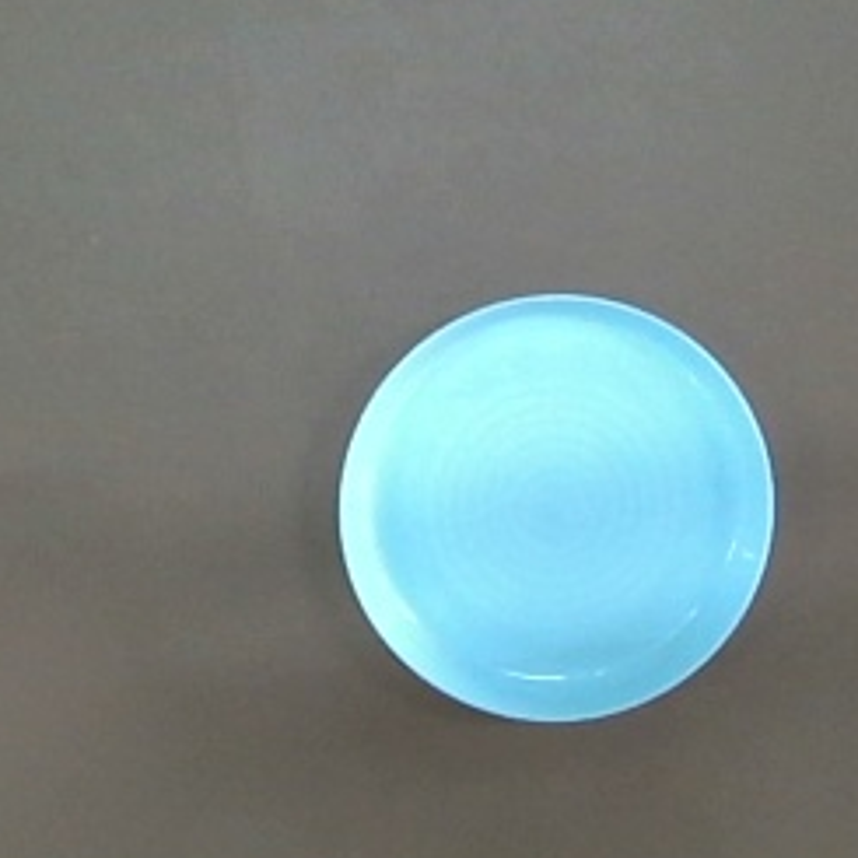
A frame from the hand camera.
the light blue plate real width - 18.4 centimeters
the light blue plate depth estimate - 58.7 centimeters
